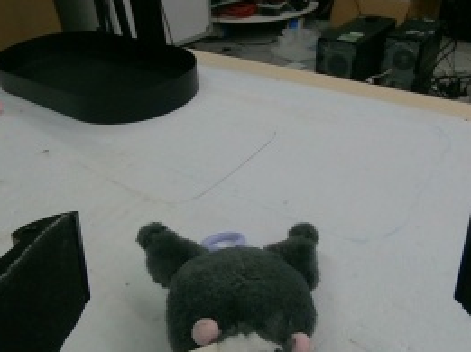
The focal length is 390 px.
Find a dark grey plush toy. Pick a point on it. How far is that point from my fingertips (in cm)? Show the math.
Where the fingertips would meet: at (259, 241), depth ≈ 11.2 cm
Dark grey plush toy: at (244, 287), depth ≈ 15.2 cm
Ahead = object depth - fingertip depth = 15.2 - 11.2 = 4.0 cm
Right of the fingertips ≈ -0.3 cm
Down from the fingertips ≈ 2.1 cm
Distance = √(ahead² + right² + down²) = √(4.0² + (-0.3)² + 2.1²) = 4.5 cm
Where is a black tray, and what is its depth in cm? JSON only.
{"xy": [110, 80], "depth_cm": 47.8}
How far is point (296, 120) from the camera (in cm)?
36.5
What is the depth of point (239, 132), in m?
0.354
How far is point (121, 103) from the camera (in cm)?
37.2
